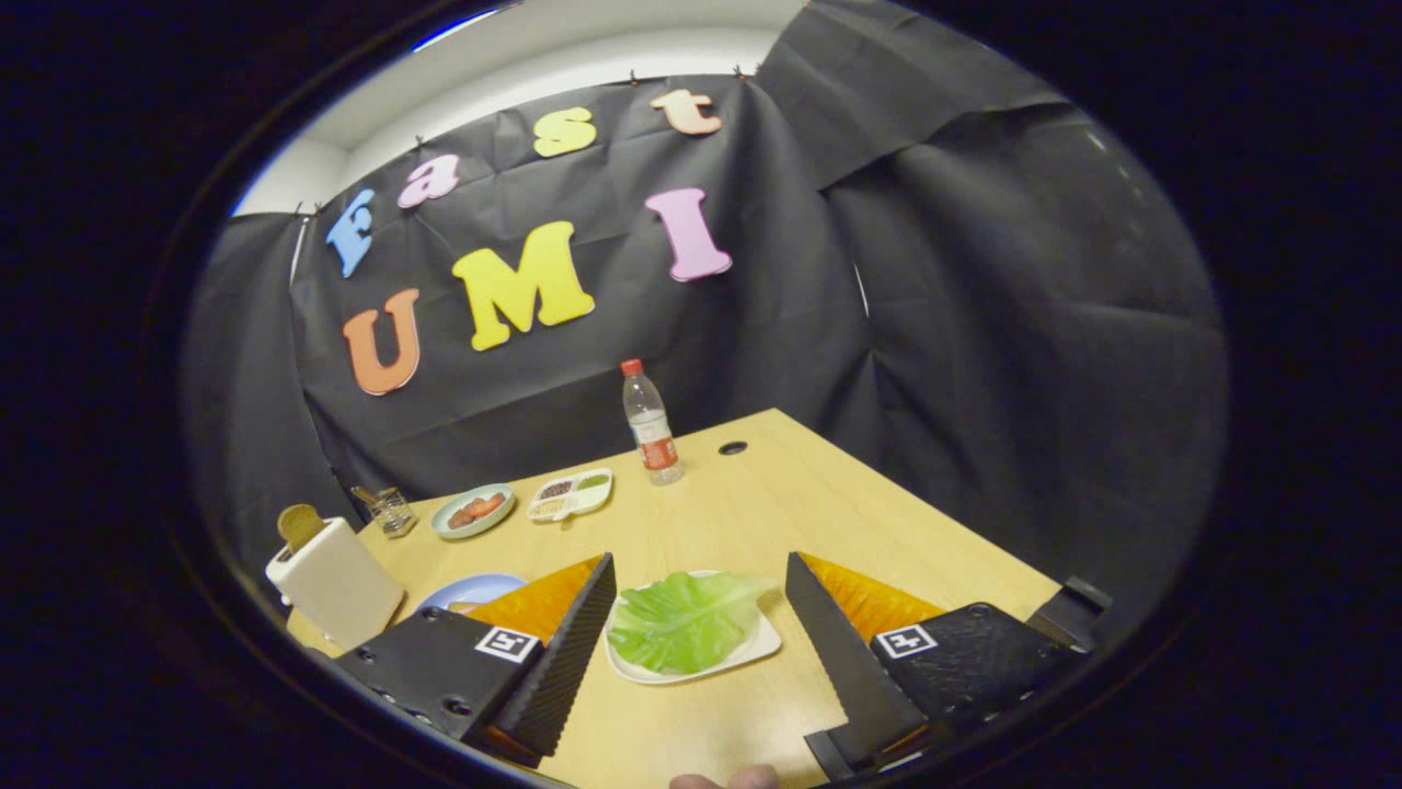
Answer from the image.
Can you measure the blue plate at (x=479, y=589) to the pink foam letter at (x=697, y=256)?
About 96.6 cm
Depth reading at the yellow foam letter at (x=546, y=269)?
About 81.6 cm
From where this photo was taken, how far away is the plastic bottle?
About 56.1 cm
